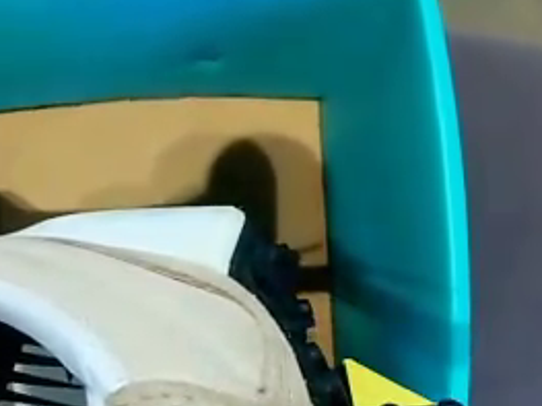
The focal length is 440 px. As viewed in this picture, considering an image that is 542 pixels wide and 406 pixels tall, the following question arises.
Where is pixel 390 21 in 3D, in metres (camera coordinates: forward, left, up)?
(0.154, -0.046, 0.071)

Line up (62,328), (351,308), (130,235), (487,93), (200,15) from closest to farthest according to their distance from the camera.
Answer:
1. (62,328)
2. (130,235)
3. (200,15)
4. (351,308)
5. (487,93)

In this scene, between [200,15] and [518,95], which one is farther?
[518,95]

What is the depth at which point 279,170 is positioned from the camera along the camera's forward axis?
26.2 centimetres

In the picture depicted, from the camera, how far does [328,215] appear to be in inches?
10.39

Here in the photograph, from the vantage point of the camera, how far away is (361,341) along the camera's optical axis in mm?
221

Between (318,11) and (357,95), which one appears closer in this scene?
(318,11)

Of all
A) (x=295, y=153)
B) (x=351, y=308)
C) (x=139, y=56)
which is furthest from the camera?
(x=295, y=153)

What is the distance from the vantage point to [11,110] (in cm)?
23.5

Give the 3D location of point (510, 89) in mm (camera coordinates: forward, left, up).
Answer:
(304, -191, 93)

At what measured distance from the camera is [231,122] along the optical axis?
0.848 ft

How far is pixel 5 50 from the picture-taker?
161 millimetres

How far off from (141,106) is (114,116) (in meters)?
0.018

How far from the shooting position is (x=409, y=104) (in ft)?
0.497

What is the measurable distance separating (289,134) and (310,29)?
9.2cm

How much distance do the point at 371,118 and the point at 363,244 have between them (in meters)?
0.062

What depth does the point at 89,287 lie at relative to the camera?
74 millimetres

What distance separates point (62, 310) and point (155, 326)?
0.017 meters

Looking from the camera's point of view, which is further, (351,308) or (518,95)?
(518,95)

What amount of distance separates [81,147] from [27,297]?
7.64 inches

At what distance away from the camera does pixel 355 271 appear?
0.733 feet

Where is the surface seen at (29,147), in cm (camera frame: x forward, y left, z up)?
(23.7, 14.9, 3.4)

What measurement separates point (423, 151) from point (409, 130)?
0.013 metres
